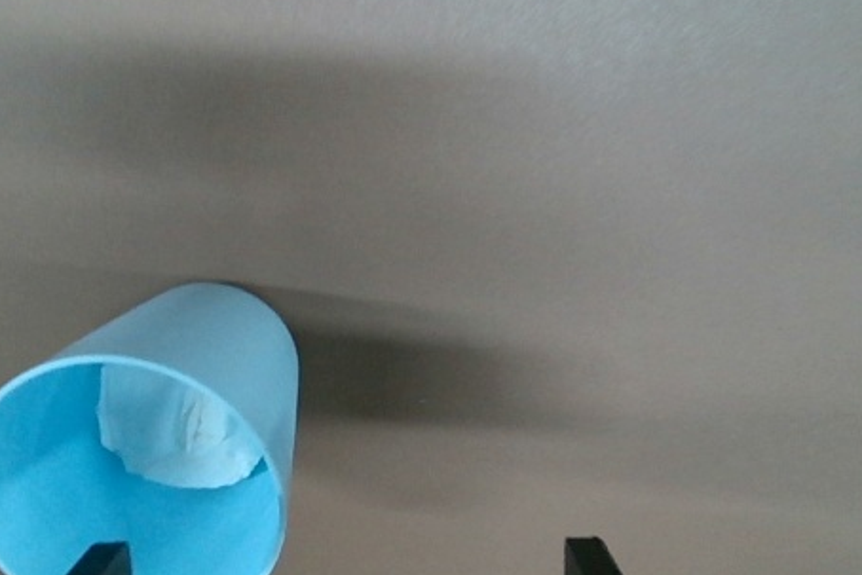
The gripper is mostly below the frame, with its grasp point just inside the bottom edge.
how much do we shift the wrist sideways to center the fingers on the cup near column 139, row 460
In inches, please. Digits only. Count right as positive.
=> -2.8
